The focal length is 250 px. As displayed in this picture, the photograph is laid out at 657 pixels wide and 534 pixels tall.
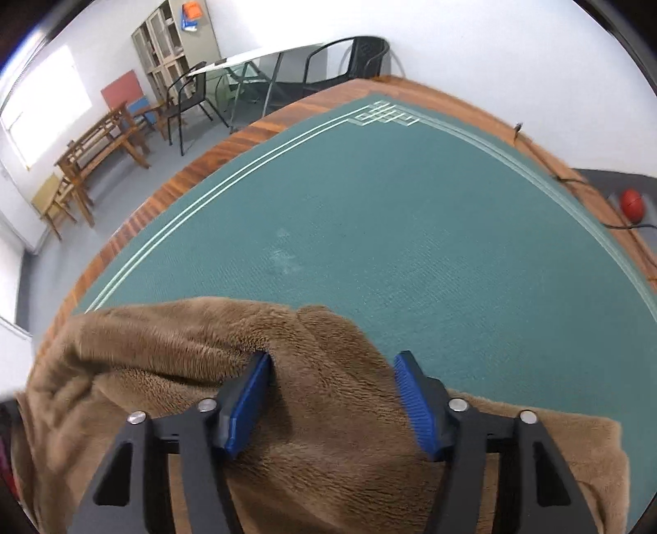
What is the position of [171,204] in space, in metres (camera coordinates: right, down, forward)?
(-0.146, -0.076, 0.185)

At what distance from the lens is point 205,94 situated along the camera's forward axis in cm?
149.2

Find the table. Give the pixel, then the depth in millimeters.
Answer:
[173,185], 207 millimeters

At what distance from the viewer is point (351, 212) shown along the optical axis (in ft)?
0.522

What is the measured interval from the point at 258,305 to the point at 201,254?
0.068 metres

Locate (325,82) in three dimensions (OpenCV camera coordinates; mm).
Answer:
(-43, -1309, 1203)

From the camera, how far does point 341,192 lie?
0.168 meters

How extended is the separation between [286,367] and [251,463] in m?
0.047

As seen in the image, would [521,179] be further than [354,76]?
No

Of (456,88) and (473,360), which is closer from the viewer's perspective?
(473,360)

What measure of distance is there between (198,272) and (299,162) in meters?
0.120

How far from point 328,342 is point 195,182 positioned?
201 millimetres

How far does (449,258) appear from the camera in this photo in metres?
0.137

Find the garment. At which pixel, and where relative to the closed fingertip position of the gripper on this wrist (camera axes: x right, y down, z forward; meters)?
(185, 345), offset (-0.074, -0.008, -0.022)

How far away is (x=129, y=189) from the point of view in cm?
158.7

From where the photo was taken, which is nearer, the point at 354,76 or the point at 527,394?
the point at 527,394

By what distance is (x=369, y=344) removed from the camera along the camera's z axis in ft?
0.375

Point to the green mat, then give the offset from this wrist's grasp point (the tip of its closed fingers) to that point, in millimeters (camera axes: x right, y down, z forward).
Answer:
(411, 230), offset (48, -73, 20)

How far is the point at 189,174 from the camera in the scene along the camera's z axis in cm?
21.2

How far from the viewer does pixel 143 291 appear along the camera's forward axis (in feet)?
0.472
